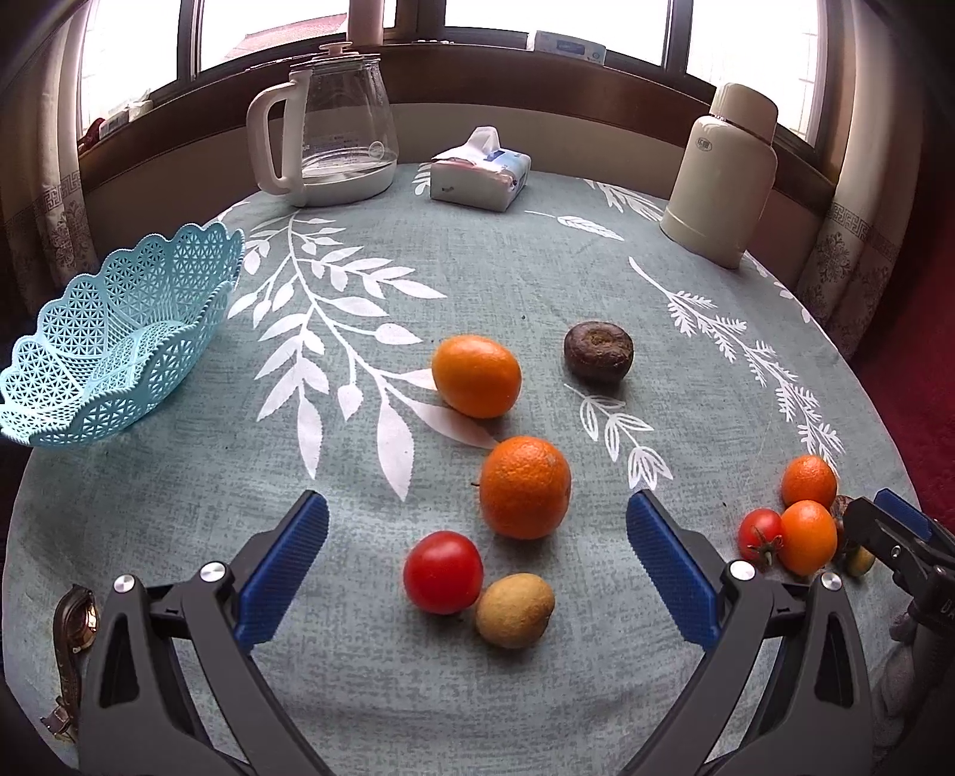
- distance the tissue pack seen at x=481, y=171 and the red tomato seen at x=443, y=572
- Around 14.8 inches.
- Could you check which is nearer to the camera, the cream thermos or the dark brown fruit seen at x=598, y=350?
- The dark brown fruit sits closer.
- Which has the lower depth value, the tissue pack or the red tomato?
- The red tomato is nearer the lens.
- the dark brown fruit seen at x=598, y=350 how wide
- Roughly 1.6 inches.
- Camera distance of the small tan fruit seen at x=515, y=610?
- The small tan fruit seen at x=515, y=610 sits about 3.9 inches away.
